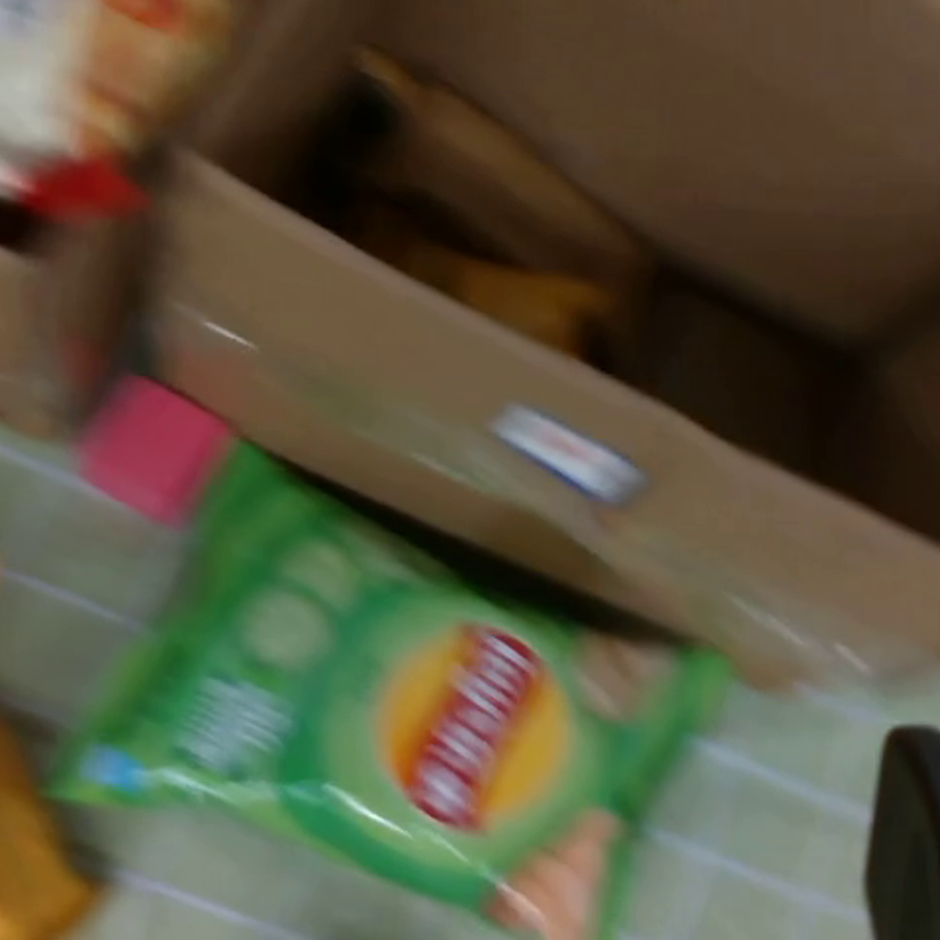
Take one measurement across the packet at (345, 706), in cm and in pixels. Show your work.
Physical span ≈ 17.9 cm
Opposite edges: (162, 625), (634, 836)
Apparent span = √((634 − 162)² + (836 − 625)²) = 517 px
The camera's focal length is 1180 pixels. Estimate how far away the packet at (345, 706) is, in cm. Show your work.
Distance from the camera = focal length × physical span / apparent span = 1180 × 17.9 / 517 = 40.9 cm
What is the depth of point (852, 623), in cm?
36.7
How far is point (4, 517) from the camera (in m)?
0.436
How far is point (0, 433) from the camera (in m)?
0.444
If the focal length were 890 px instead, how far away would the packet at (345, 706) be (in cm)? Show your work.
Distance from the camera = focal length × physical span / apparent span = 890 × 17.9 / 517 = 30.8 cm
